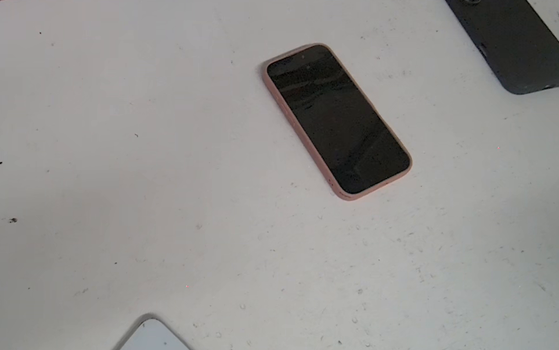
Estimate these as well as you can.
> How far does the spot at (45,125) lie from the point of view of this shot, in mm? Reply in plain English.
The z-distance from the camera to the spot at (45,125) is 332 mm.
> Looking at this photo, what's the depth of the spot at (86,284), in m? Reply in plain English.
In camera coordinates, the spot at (86,284) has a depth of 0.279 m.
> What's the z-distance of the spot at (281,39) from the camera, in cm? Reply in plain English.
In camera coordinates, the spot at (281,39) has a depth of 42.9 cm.
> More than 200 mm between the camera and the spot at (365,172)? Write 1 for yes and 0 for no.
1
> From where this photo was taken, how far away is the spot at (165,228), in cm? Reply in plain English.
Looking through the camera, the spot at (165,228) is about 31.2 cm away.
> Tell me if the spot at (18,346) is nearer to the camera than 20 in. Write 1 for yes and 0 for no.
1
